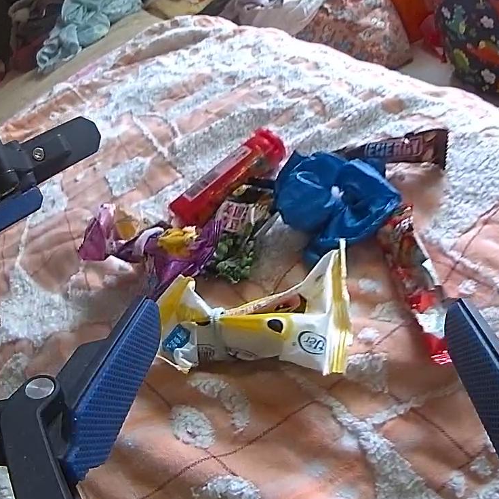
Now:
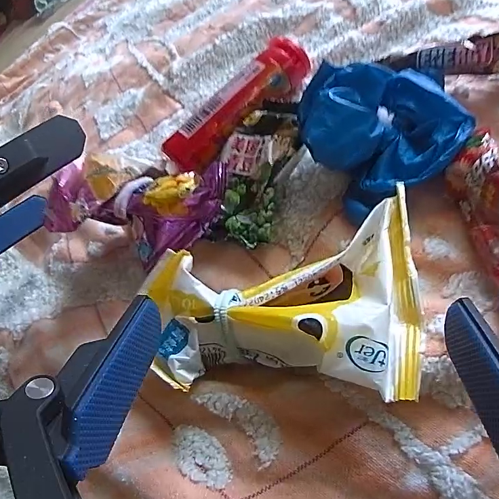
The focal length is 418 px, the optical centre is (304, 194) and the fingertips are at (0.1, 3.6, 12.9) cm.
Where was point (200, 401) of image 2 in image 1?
[194, 384]
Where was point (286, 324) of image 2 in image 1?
[259, 324]
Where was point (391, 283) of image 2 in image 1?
[330, 301]
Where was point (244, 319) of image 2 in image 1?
[230, 323]
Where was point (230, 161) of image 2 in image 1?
[222, 221]
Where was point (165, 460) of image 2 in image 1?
[163, 429]
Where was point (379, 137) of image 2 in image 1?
[331, 208]
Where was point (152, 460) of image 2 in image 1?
[154, 429]
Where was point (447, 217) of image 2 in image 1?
[377, 265]
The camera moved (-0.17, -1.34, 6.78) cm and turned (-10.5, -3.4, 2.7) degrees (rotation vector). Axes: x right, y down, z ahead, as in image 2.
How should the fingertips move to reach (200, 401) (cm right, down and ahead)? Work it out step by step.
Match in image 1: (194, 384)
Lens distortion: large, but it has little effect on this depth
With the camera's turn undone = (194, 384) rotated by (10.5, 3.4, -2.7) degrees = (233, 300)
Shift in y = 300 - 401 = -101 px
Pixels from centre = 300 - 194 = 106 px
Depth = (focal length * move down - pixels from centre * move ahead) / shift = (418 * (-1.34) - 106 * 6.78) / (-101) = (-560.12 - 718.68) / (-101) = -1278.8 / (-101) = 12.7 cm
Right of the camera ≈ -3.6 cm
Down from the camera ≈ 7.1 cm
Offset = (right, down, depth) - fingertips = (-3.6, 7.1, 12.7) - (0.1, 3.6, 12.9) = (-3.7, 3.5, -0.2) cm
Between the fingers? no
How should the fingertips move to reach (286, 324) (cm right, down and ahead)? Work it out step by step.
Match in image 1: (259, 324)
Lens distortion: small
With the camera's turn undone = (259, 324) rotated by (10.5, 3.4, -2.7) degrees = (289, 245)
Shift in y = 245 - 324 = -79 px
Pixels from centre = 245 - 194 = 51 px
Depth = (focal length * move down - pixels from centre * move ahead) / shift = (418 * (-1.34) - 51 * 6.78) / (-79) = (-560.12 - 345.78) / (-79) = -905.9 / (-79) = 11.5 cm
Right of the camera = (x - centre x) * depth / focal length = (286 - 304) * 11.5 / 418 = -0.5 cm
Down from the camera = (y - centre y) * depth / focal length = (324 - 194) * 11.5 / 418 = 3.6 cm
Offset = (right, down, depth) - fingertips = (-0.5, 3.6, 11.5) - (0.1, 3.6, 12.9) = (-0.6, 0.0, -1.4) cm
Between the fingers? yes
